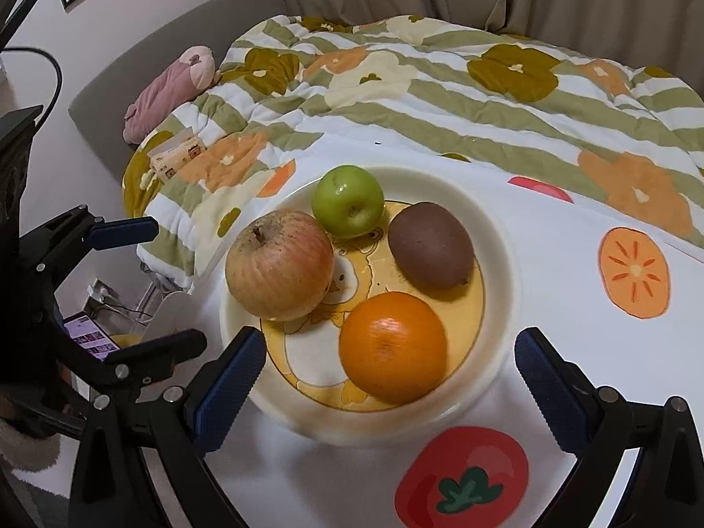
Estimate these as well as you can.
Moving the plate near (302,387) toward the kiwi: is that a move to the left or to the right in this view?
right
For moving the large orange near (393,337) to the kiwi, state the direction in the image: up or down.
up
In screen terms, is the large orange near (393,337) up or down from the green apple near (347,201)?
down
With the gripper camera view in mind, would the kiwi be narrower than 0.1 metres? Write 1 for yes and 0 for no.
1
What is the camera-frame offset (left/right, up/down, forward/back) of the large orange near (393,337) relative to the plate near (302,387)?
0.056 metres right, 0.047 metres up, 0.032 metres back
